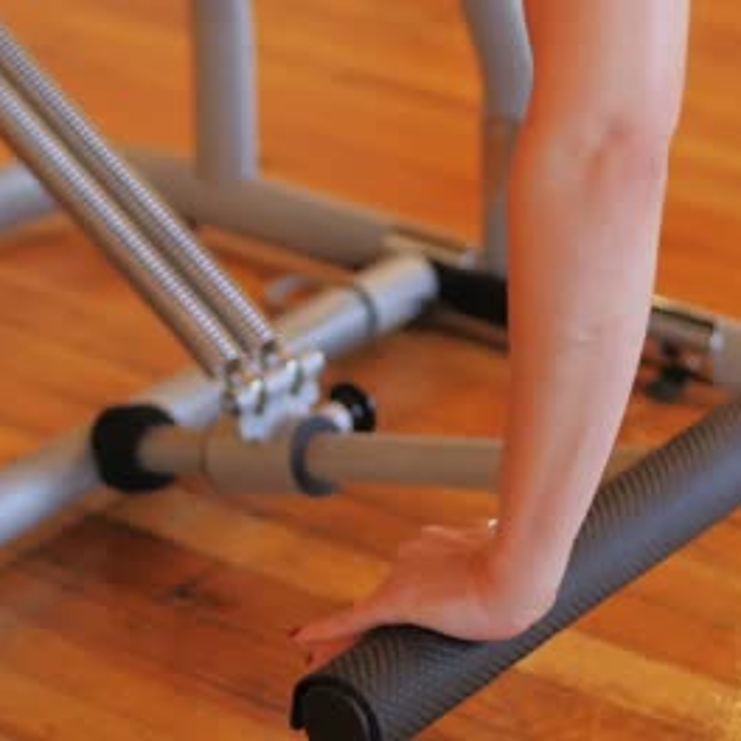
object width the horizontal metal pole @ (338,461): 0.04 m
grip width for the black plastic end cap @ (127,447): 0.06 m
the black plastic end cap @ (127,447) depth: 2.68 m
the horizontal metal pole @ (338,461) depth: 2.62 m
